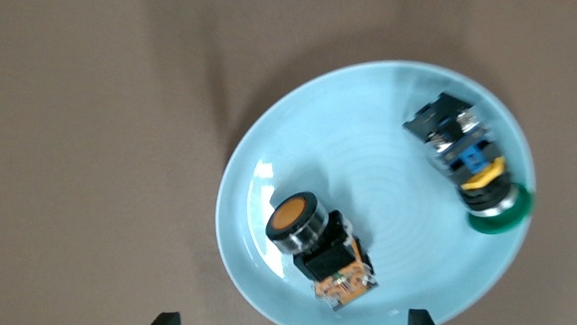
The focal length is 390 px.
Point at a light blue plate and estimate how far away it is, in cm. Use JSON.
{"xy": [398, 199], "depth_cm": 23.8}
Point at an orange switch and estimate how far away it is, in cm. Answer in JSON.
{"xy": [317, 250], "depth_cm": 21.6}
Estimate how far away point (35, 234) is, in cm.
22.5
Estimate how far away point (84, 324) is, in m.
0.255
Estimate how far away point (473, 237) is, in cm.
25.4
